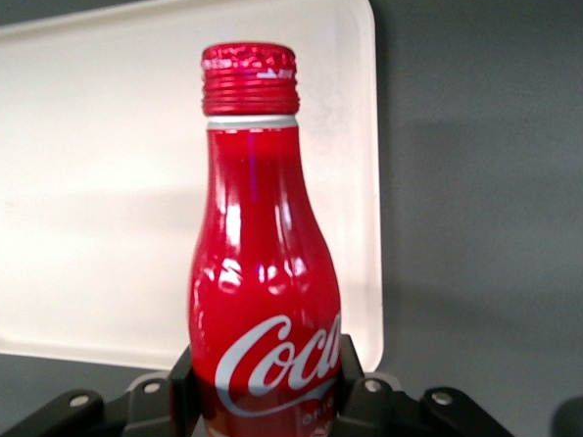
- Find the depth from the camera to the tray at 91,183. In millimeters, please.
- 291 mm.
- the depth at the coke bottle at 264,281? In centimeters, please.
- 10 cm.
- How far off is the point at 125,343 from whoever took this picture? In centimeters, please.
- 32 cm.
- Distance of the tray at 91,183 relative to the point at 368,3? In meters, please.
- 0.23 m.
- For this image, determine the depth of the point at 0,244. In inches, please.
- 13 in.
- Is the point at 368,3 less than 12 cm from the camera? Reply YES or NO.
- NO.
